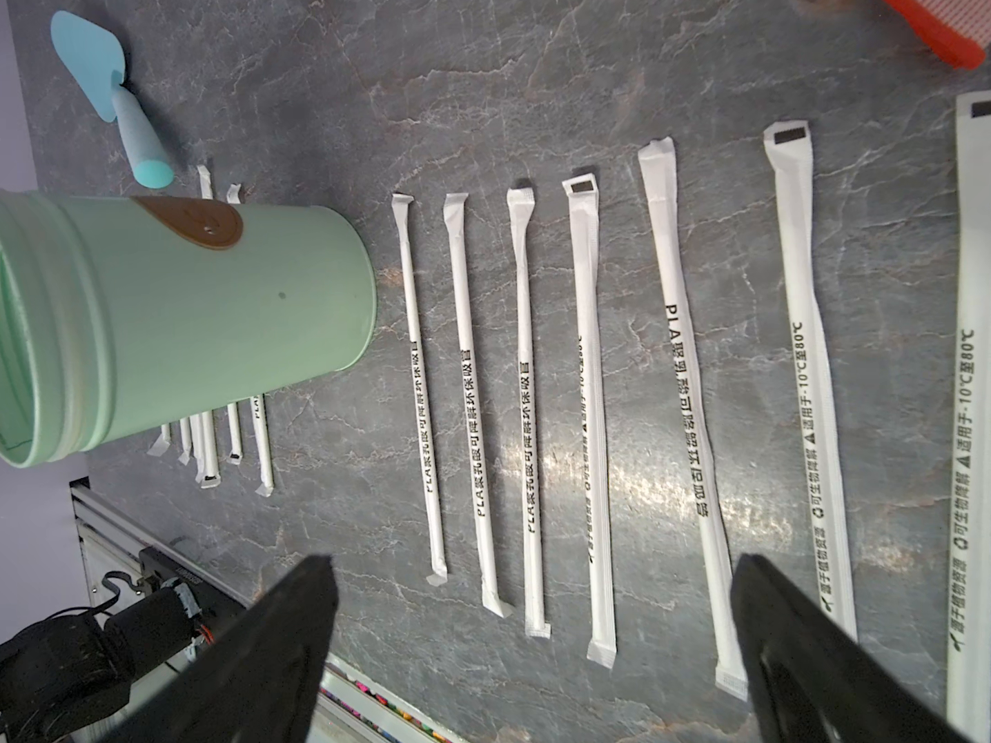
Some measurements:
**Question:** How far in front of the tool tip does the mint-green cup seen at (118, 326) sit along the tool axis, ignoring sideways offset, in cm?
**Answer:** 9.9 centimeters.

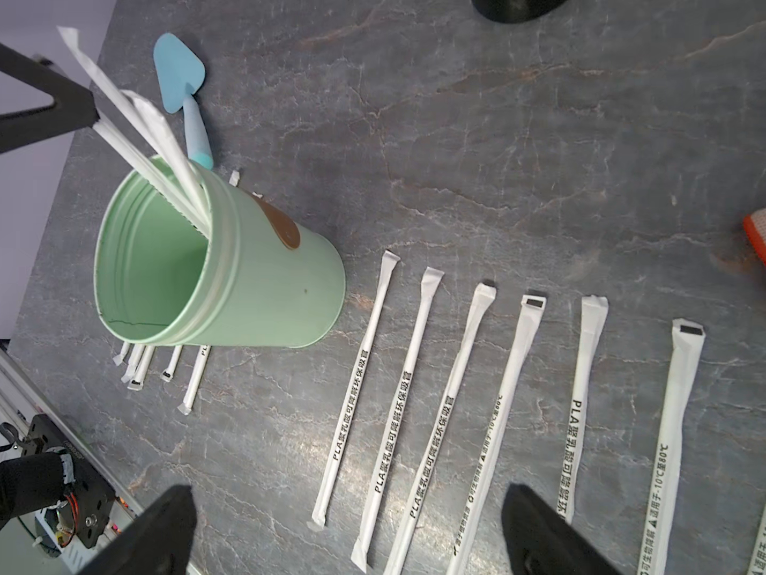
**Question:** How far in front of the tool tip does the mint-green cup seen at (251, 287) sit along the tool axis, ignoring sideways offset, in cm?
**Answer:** 13.6 centimeters.

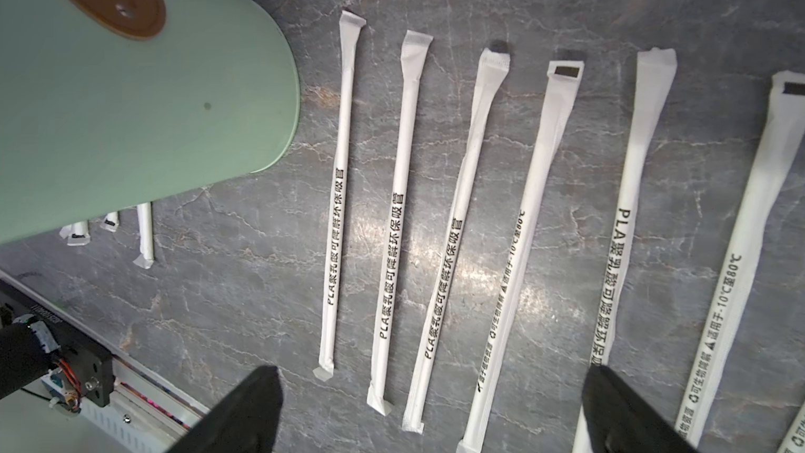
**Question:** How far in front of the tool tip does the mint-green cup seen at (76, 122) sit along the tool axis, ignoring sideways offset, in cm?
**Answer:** 5.1 centimeters.

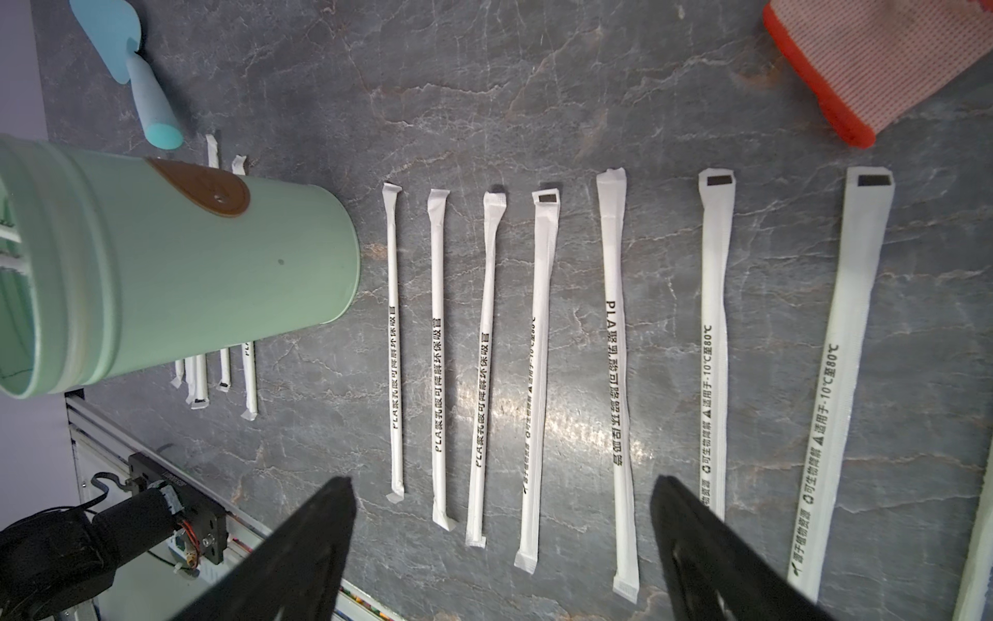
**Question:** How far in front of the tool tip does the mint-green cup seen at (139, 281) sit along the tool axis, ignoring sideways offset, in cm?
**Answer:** 7.6 centimeters.

